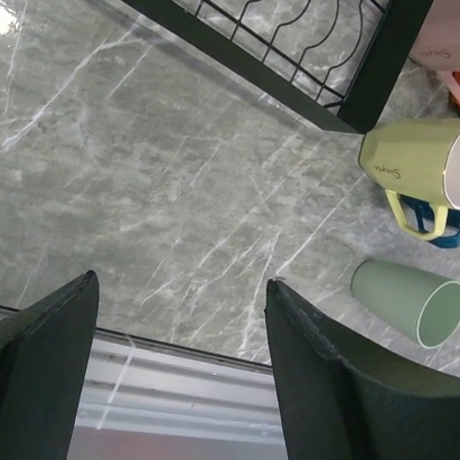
Shifting the gripper to the camera's right: is that moving closer to the green cup located at 420,303?
=> Yes
If y coordinates were measured upward from the bottom edge of the photo, which of the yellow cup located at 438,161 or the green cup located at 420,303 would have the smaller y?
=> The green cup
